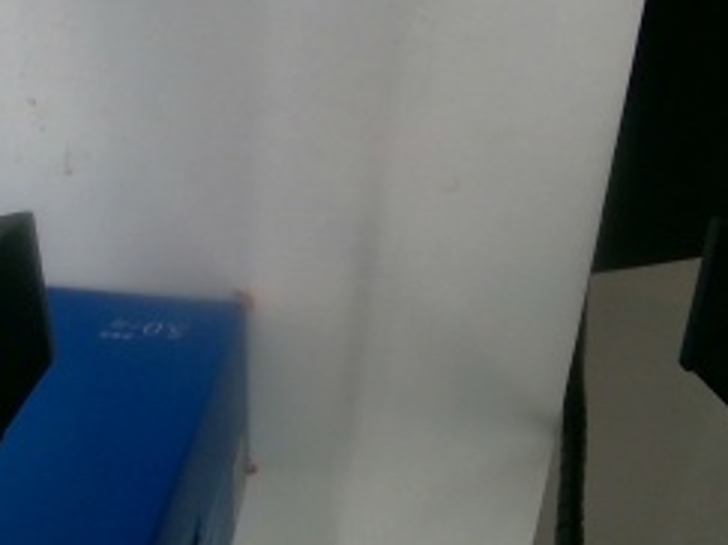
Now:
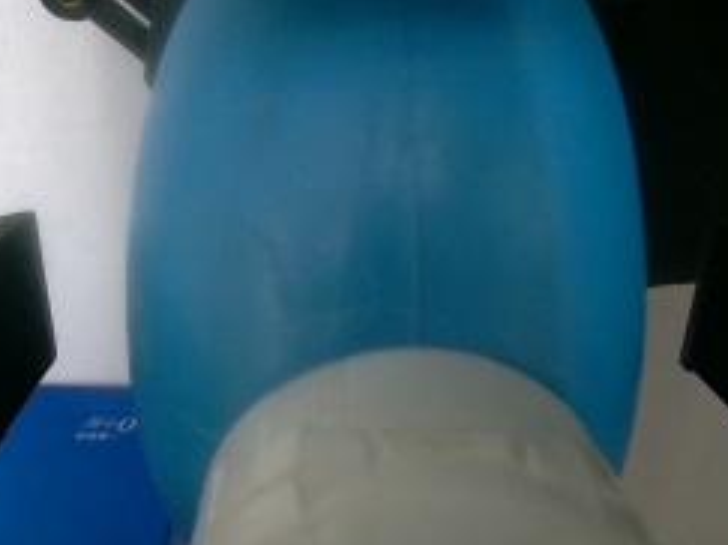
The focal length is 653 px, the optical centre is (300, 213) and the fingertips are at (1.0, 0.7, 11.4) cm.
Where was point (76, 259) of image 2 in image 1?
[114, 152]
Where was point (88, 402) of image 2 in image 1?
[110, 307]
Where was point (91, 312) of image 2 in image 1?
[122, 213]
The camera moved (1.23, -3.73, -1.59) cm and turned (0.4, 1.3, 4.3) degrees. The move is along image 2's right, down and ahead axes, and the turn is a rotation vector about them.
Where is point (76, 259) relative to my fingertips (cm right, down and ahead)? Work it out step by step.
Match in image 1: (114, 152)
Lens distortion: small
Without the rotation = (114, 152) rotated by (-0.4, -1.3, -4.3) degrees = (94, 171)
Parallax in y = 171 - 259 = -88 px
Pixels from centre = 171 - 213 = -42 px
Depth = (focal length * move down - pixels from centre * move ahead) / parallax = (653 * (-3.73) - (-42) * (-1.59)) / (-88) = (-2435.69 - 66.78) / (-88) = -2502.47 / (-88) = 28.4 cm
Right of the camera = (x - centre x) * depth / focal length = (76 - 300) * 28.4 / 653 = -9.7 cm
Down from the camera = (y - centre y) * depth / focal length = (259 - 213) * 28.4 / 653 = 2.0 cm
From the fingertips = (right, down, depth) - fingertips = (-9.7, 2.0, 28.4) - (1.0, 0.7, 11.4) = (-10.7, 1.3, 17.0) cm
Would closing now pinch that exact spot? no
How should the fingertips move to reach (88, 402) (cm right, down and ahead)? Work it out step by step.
Match in image 1: (110, 307)
Lens distortion: small
Without the rotation = (110, 307) rotated by (-0.4, -1.3, -4.3) degrees = (101, 327)
Parallax in y = 327 - 402 = -75 px
Pixels from centre = 327 - 213 = 114 px
Depth = (focal length * move down - pixels from centre * move ahead) / parallax = (653 * (-3.73) - 114 * (-1.59)) / (-75) = (-2435.69 - (-181.26)) / (-75) = -2254.43 / (-75) = 30.1 cm
Right of the camera = (x - centre x) * depth / focal length = (88 - 300) * 30.1 / 653 = -9.8 cm
Down from the camera = (y - centre y) * depth / focal length = (402 - 213) * 30.1 / 653 = 8.7 cm
From the fingertips = (right, down, depth) - fingertips = (-9.8, 8.7, 30.1) - (1.0, 0.7, 11.4) = (-10.8, 8.0, 18.7) cm
Would closing now pinch that exact spot? no
